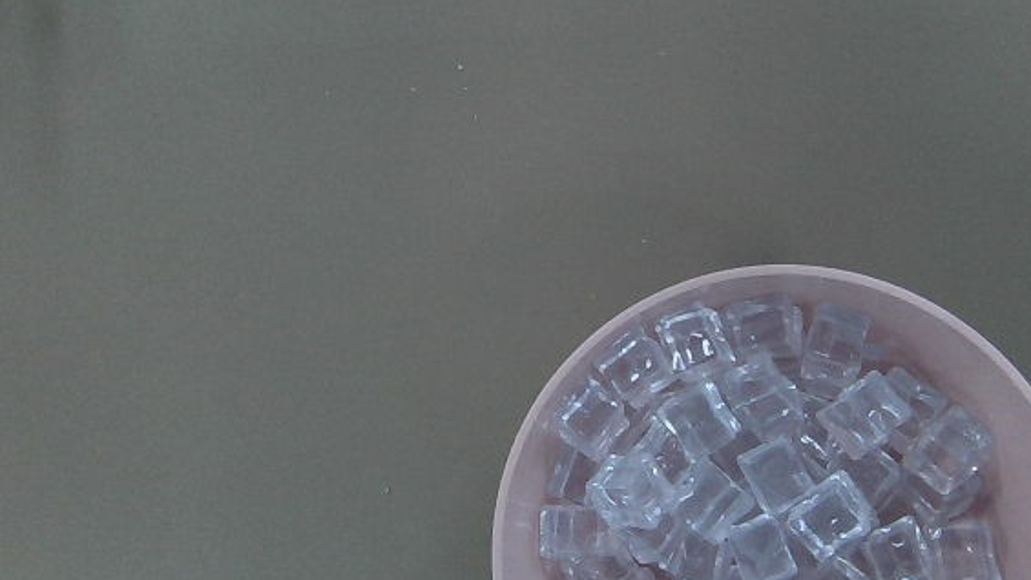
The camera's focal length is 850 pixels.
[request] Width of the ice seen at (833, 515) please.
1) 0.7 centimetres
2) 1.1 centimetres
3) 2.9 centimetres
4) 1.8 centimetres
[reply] 3
